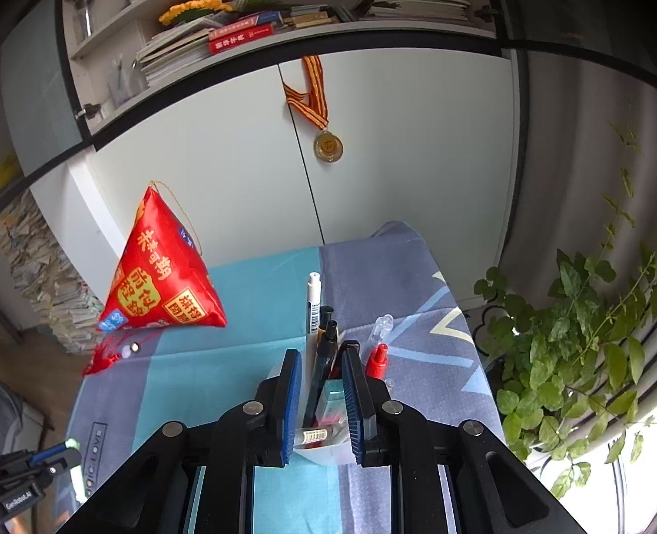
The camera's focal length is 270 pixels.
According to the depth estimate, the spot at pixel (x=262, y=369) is 273 millimetres from the camera.
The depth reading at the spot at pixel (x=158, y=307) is 291 millimetres.
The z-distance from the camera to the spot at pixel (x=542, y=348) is 306 millimetres.
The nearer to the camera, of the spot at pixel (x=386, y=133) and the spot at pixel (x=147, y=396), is the spot at pixel (x=147, y=396).
